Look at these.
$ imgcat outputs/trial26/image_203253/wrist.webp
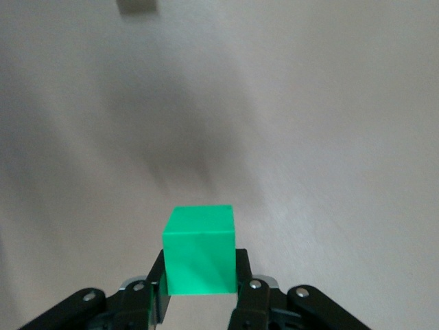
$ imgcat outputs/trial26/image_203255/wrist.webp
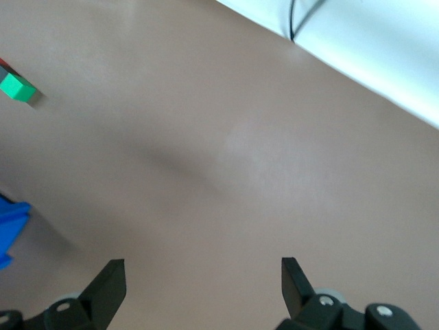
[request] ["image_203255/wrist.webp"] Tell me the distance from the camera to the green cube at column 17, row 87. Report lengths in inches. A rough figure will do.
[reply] 20 inches
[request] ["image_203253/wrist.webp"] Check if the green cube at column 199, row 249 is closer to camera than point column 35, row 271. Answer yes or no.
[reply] yes
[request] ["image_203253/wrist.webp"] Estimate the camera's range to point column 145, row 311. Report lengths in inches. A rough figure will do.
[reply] 4 inches
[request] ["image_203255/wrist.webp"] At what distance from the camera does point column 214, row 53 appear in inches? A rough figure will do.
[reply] 20 inches
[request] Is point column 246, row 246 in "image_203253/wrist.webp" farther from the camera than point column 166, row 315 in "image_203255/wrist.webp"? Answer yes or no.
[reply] no
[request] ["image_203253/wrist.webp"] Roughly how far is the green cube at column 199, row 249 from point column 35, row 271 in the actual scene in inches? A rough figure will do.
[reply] 9 inches
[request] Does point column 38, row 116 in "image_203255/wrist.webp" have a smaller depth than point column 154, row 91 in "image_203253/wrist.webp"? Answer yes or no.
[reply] no
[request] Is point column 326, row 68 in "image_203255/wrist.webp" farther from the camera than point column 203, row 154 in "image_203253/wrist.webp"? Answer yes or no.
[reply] yes
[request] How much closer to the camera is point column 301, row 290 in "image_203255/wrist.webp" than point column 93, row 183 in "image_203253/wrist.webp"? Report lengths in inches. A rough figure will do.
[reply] 6 inches
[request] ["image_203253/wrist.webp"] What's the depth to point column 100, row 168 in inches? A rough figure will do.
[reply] 10 inches
